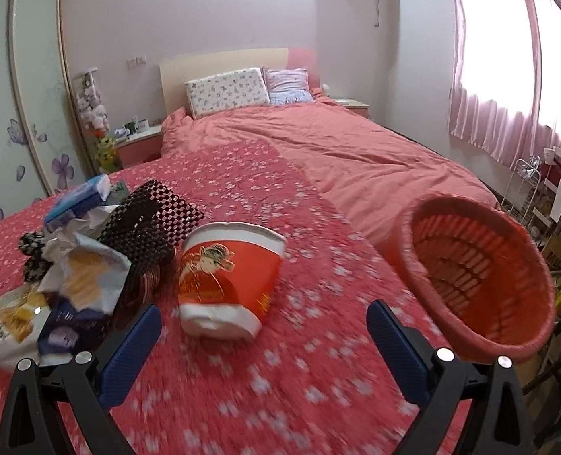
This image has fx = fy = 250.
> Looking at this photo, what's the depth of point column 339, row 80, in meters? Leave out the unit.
2.309
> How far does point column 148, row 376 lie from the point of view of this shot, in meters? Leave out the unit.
0.134
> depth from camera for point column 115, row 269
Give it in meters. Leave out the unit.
0.162
